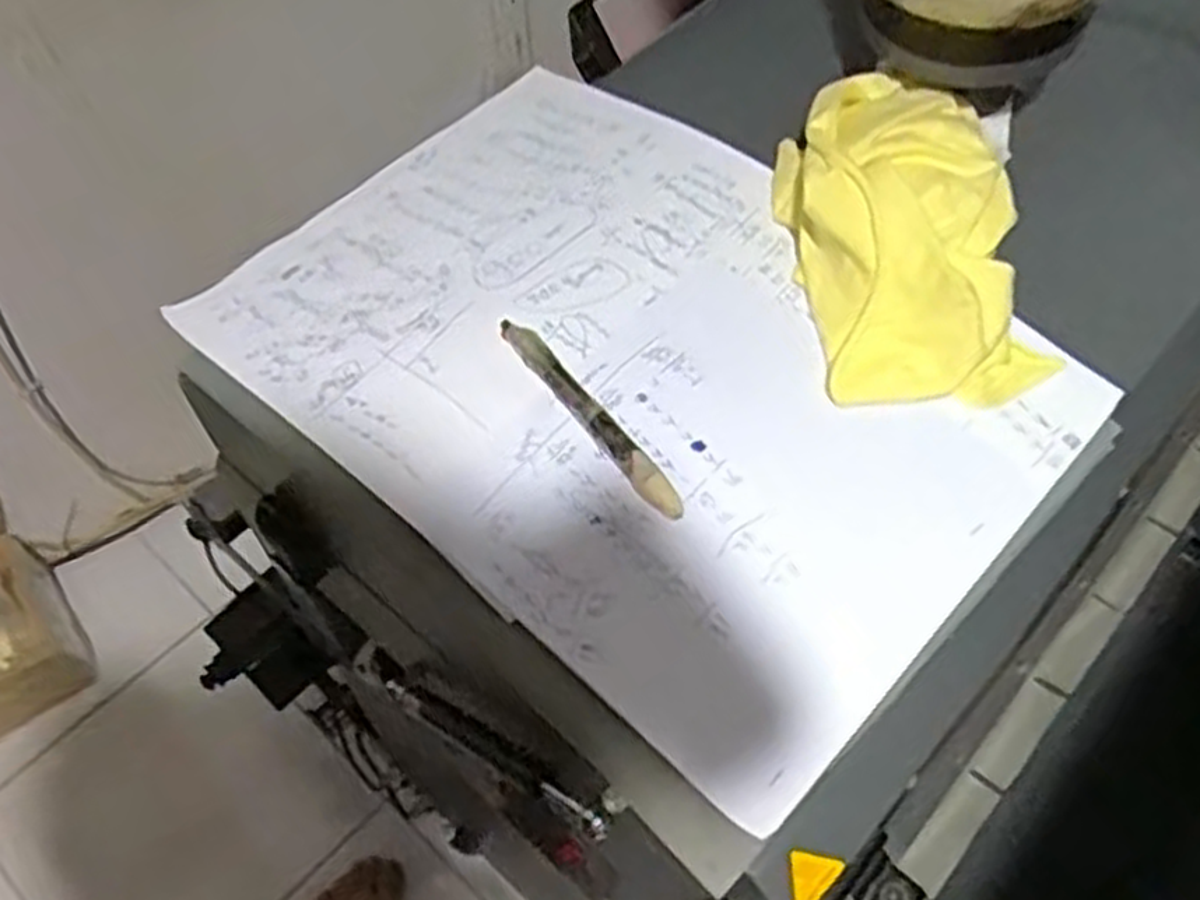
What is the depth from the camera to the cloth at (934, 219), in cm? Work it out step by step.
Edge pixels: (868, 72), (970, 406)
Actual size across the view ~ 18.4 cm
Apparent size = sqrt((970 - 868)**2 + (406 - 72)**2) = 349 px
Focal length ~ 1020 px
Distance = focal length * actual size / apparent size = 1020 * 18.4 / 349 = 53.8 cm
